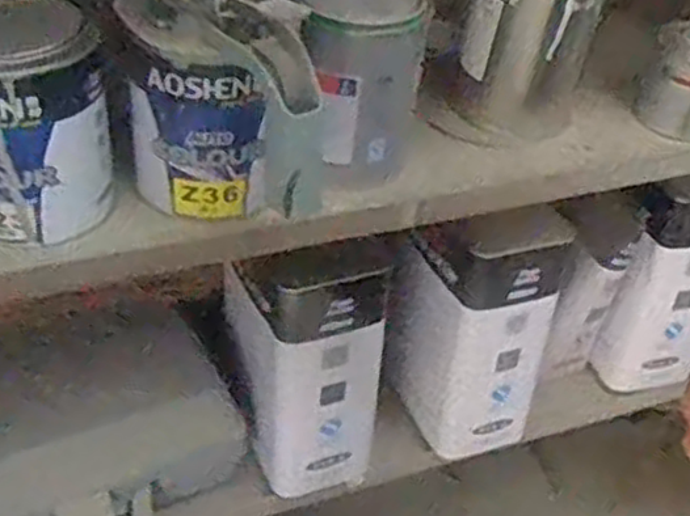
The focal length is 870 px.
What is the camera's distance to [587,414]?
3.335 feet

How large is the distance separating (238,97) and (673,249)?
20.31 inches

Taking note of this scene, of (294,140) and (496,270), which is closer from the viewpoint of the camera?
(294,140)

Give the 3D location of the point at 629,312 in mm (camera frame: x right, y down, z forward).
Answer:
(305, 59, 938)

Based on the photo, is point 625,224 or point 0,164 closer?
point 0,164

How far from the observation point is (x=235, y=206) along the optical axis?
1.981 feet

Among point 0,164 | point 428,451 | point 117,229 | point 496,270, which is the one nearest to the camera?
point 0,164

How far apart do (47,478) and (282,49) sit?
0.420 m

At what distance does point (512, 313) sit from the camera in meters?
0.786

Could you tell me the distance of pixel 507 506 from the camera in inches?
51.23

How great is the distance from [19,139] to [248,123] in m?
0.142

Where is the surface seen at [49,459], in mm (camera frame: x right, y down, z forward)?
(-247, 168, 719)

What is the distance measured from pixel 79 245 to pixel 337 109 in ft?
0.668

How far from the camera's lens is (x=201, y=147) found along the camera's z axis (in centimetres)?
57.1

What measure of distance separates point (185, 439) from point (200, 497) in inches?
2.55

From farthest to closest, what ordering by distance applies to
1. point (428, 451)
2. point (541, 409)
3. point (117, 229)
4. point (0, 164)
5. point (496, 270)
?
point (541, 409), point (428, 451), point (496, 270), point (117, 229), point (0, 164)

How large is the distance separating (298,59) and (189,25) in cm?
6.9

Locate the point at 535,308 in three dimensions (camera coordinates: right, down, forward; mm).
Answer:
(174, 46, 796)

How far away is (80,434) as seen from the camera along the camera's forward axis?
0.739m

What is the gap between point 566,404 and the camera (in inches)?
39.94

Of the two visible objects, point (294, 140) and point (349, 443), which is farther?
point (349, 443)

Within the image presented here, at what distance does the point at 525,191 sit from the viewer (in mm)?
674

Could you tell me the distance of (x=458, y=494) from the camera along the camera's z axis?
4.238 ft
